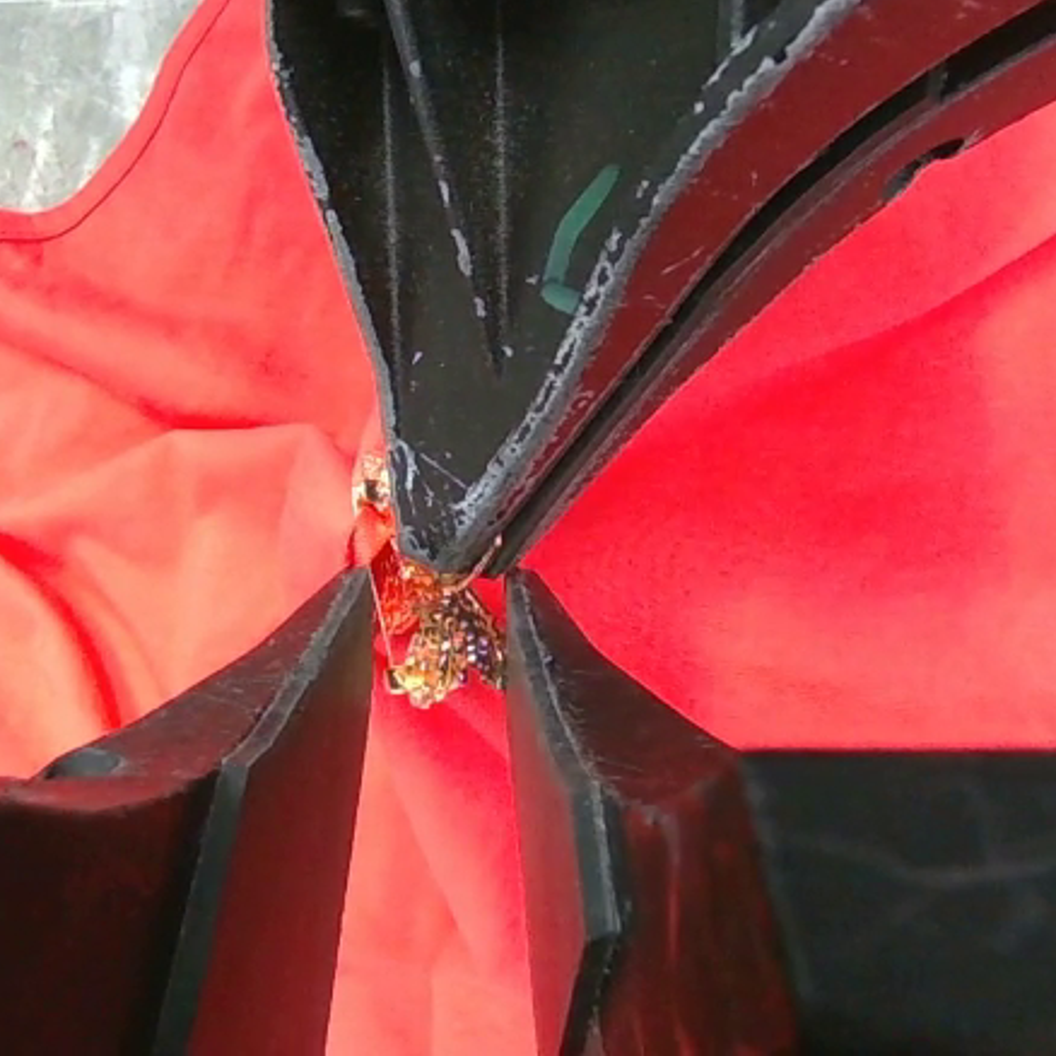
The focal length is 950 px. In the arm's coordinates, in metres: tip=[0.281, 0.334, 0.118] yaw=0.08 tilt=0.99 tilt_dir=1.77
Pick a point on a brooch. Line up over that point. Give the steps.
Brooch: pixel (449, 642)
Spot straight below the gripper: (434, 589)
Gap right in the picture ≈ 0.003 m
Gap up in the picture ≈ -0.008 m
Picture right, in the arm's axes = (cos(yaw), sin(yaw)) = (cos(0.08), sin(0.08)) = (0.997, 0.080)
Picture up, in the arm's axes = (-sin(yaw), cos(yaw)) = (-0.080, 0.997)
Move = gap right × picture right + gap up × picture up = 0.003 × (0.997, 0.080) + (-0.008) × (-0.080, 0.997) = (0.004, -0.008) m
Goal = tip + move = (0.281, 0.334) + (0.004, -0.008) = (0.285, 0.326) m
Distance to move = √(0.004² + (-0.008)²) = 0.009 m
Lined up before moving (within 0.02 m)? 0.009 < 0.02, so yes
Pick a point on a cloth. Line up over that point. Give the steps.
Cloth: pixel (63, 454)
Spot straight below the gripper: (434, 589)
Gap right in the picture ≈ -0.131 m
Gap up in the picture ≈ 0.036 m
Picture right, in the arm's axes = (cos(yaw), sin(yaw)) = (cos(0.08), sin(0.08)) = (0.997, 0.080)
Picture up, in the arm's axes = (-sin(yaw), cos(yaw)) = (-0.080, 0.997)
Move = gap right × picture right + gap up × picture up = -0.131 × (0.997, 0.080) + 0.036 × (-0.080, 0.997) = (-0.133, 0.025) m
Goal = tip + move = (0.281, 0.334) + (-0.133, 0.025) = (0.148, 0.359) m
Distance to move = √((-0.133)² + 0.025²) = 0.135 m
Lined up before moving (within 0.02 m)? 0.135 ≥ 0.02, so no
